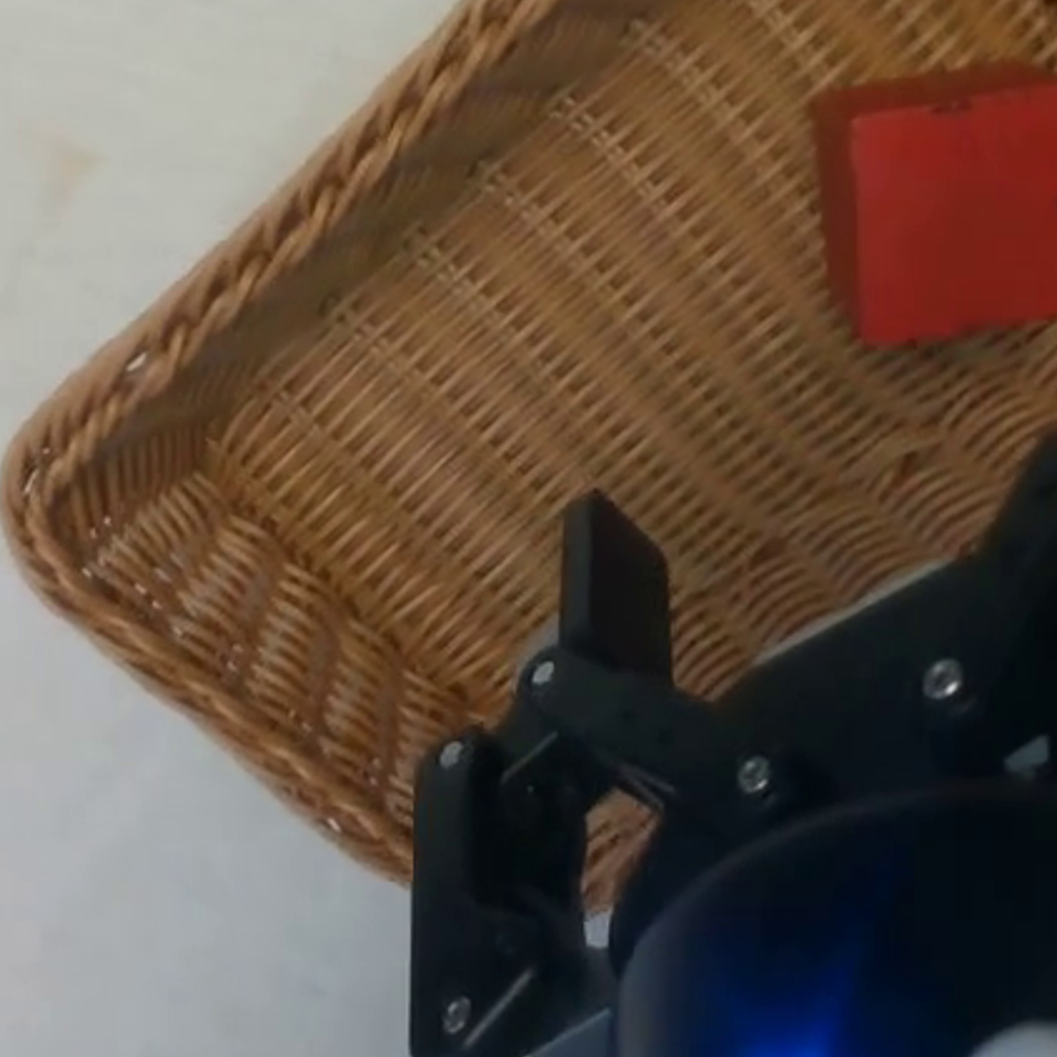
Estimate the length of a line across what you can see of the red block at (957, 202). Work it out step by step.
Physical span ≈ 5.9 cm
Edges: (943, 74), (972, 328)
Span in pixels = √((972 − 943)² + (328 − 74)²) = 256 px
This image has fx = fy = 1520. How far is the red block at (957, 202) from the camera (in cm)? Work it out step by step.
Depth = focal length × physical span ÷ span in pixels = 1520 × 5.9 ÷ 256 = 35.0 cm
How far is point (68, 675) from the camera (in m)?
0.450
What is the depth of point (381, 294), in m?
0.391
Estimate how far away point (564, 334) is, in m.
0.395
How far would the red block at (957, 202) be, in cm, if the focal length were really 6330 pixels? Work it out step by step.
Depth = focal length × physical span ÷ span in pixels = 6330 × 5.9 ÷ 256 = 145.9 cm
